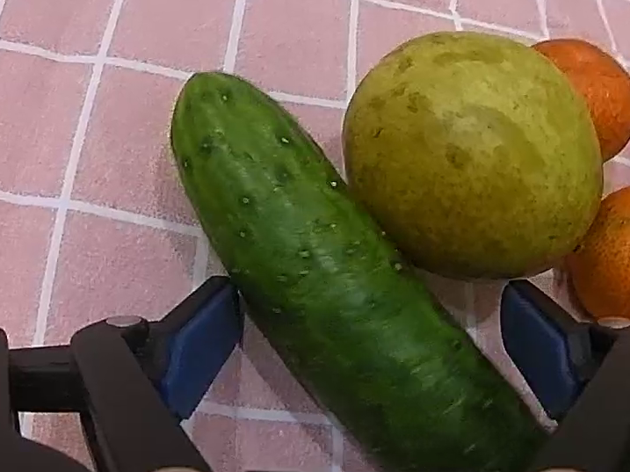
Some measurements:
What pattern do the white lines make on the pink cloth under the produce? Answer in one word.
Grid
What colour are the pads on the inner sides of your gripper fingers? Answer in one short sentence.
The pads on my gripper fingers are dark blue.
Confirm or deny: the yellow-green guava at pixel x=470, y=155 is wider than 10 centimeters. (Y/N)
N
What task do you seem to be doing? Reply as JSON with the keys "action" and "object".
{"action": "grasp", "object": "cucumber"}
